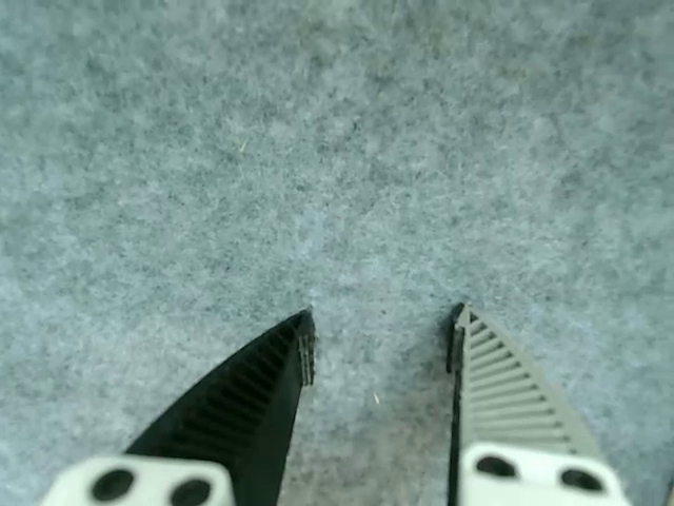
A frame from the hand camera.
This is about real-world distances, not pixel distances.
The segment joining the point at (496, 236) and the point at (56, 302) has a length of 5.5 in.
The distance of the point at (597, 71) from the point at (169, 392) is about 6.4 in.
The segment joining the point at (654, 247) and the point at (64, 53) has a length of 7.2 in.
